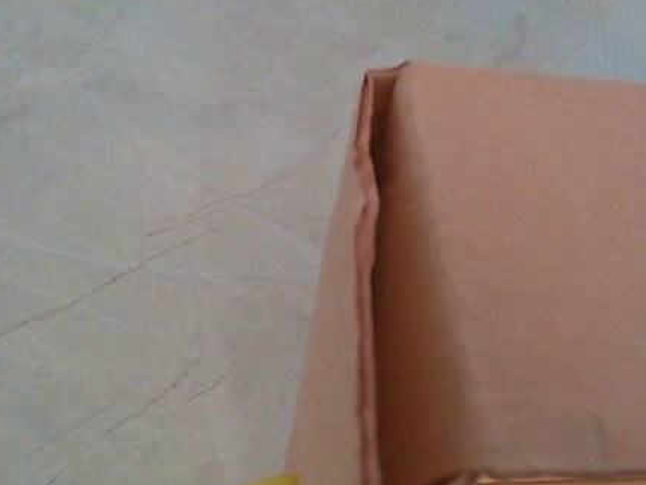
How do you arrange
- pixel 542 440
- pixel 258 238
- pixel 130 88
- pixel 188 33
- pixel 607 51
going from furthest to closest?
pixel 607 51
pixel 188 33
pixel 130 88
pixel 258 238
pixel 542 440

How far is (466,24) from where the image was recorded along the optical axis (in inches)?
12.37

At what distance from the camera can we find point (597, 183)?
5.0 centimetres

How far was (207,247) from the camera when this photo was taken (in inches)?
6.33

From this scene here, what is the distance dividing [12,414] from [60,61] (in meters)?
0.120

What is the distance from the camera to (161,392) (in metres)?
0.130

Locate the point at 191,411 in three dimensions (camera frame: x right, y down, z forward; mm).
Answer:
(-29, 38, 129)

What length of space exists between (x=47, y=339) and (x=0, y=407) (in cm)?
1.8

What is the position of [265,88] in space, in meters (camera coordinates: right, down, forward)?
(-0.021, -0.055, 0.218)

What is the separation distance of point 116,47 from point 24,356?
0.393 ft

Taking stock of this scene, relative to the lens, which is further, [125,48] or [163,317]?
[125,48]

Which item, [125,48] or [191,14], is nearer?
[125,48]

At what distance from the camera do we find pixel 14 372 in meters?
0.121

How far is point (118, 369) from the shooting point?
0.130 meters

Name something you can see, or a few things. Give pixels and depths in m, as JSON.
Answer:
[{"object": "paper box", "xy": [562, 270], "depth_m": 0.043}]

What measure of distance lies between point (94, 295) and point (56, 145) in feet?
0.171

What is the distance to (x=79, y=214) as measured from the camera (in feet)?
0.503

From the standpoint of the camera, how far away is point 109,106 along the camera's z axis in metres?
0.184
